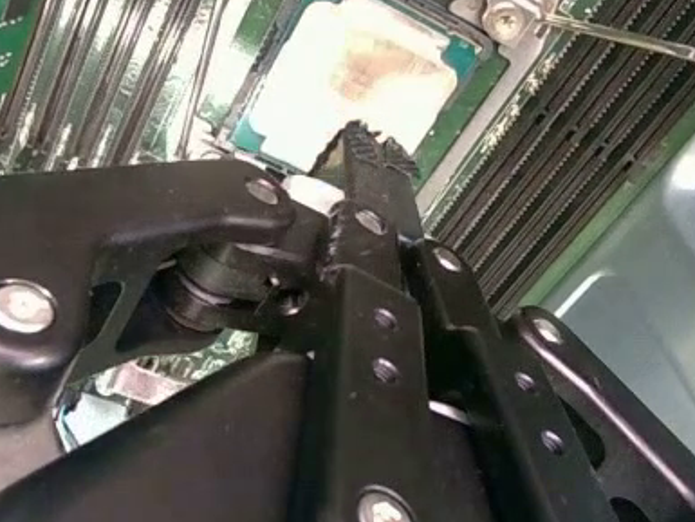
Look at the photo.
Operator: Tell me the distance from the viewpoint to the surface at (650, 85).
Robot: ~7.4 inches
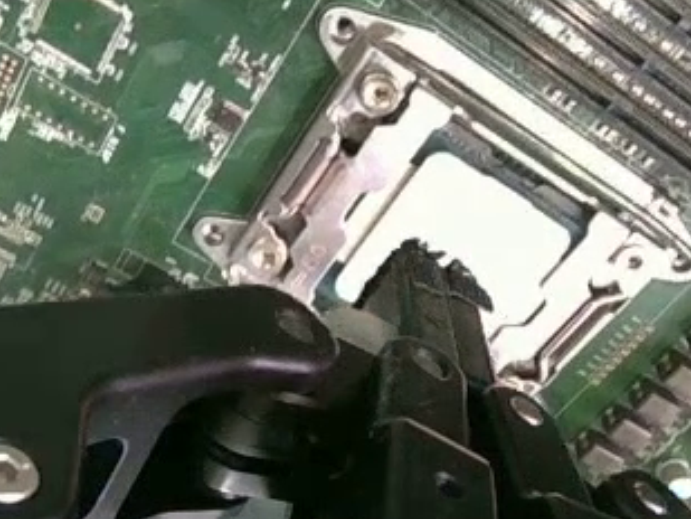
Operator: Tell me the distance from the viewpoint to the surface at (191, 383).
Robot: ~3.7 inches
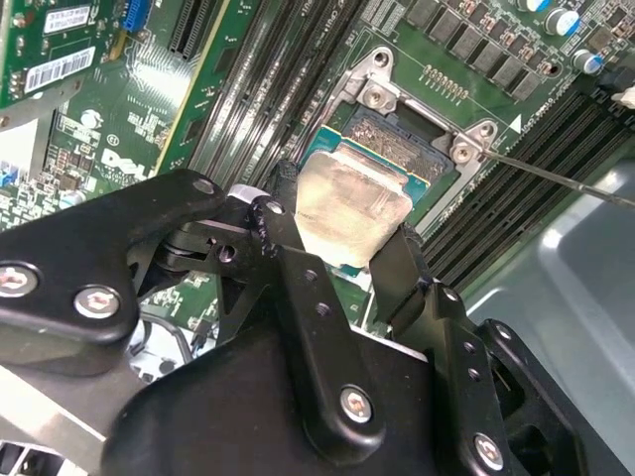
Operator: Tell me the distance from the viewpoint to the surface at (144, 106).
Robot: ~6.5 inches
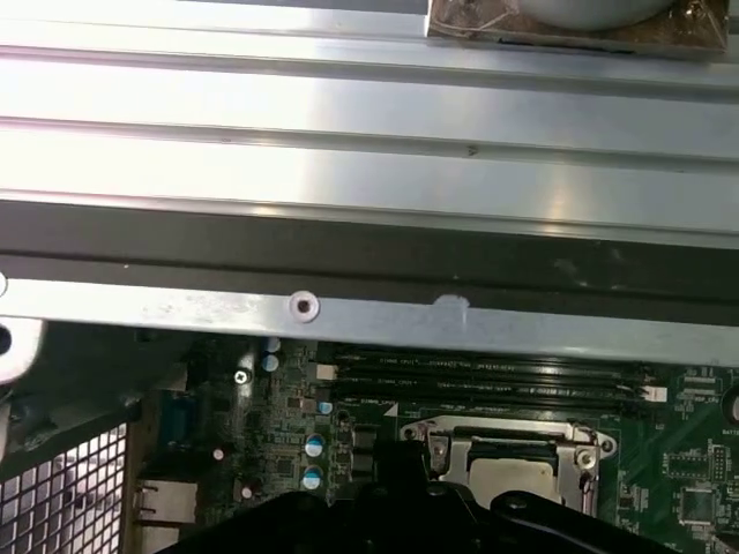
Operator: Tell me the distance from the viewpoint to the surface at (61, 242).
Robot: ~2.8 inches
